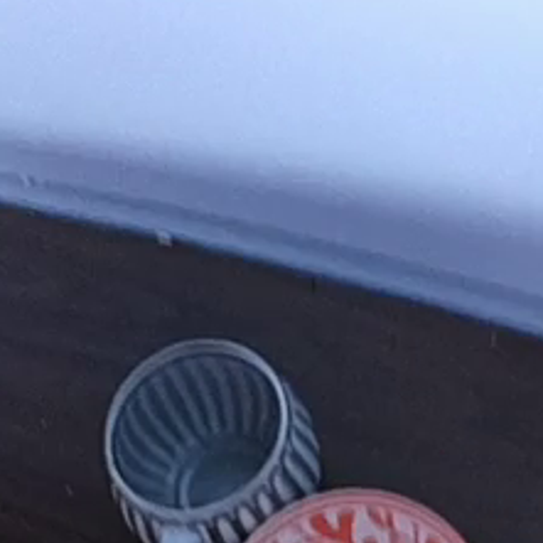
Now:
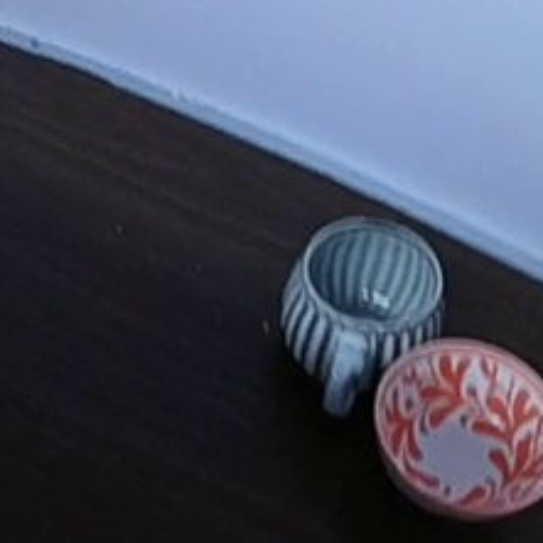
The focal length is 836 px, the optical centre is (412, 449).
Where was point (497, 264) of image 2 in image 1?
[419, 314]
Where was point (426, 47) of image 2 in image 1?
[241, 64]
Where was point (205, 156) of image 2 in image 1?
[48, 262]
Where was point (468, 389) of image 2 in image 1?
out of view
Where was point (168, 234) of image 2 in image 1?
[9, 385]
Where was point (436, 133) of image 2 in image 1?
[299, 164]
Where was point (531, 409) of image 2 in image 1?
out of view
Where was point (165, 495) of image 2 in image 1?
out of view
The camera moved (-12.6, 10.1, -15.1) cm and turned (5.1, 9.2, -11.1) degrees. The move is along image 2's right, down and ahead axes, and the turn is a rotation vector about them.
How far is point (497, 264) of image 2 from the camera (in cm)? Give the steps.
In image 1: (419, 314)
Lens distortion: small
Corrected for the turn = (419, 314) rotated by (-5.1, -9.2, 11.1) degrees = (304, 379)
Disparity in x = 304 − 497 = -193 px
Pixels from centre = 304 − 412 = -108 px
Depth = (focal length × move right − pixels from centre × move ahead) / disparity = (836 × (-12.6) − (-108) × (-15.1)) / (-193) = (-10533.6 − 1630.8) / (-193) = -12164.4 / (-193) = 63.0 cm
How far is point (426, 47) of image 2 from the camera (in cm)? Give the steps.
In image 1: (241, 64)
Lens distortion: too large to triangulate
Depth by eye ≈ 55.0 cm
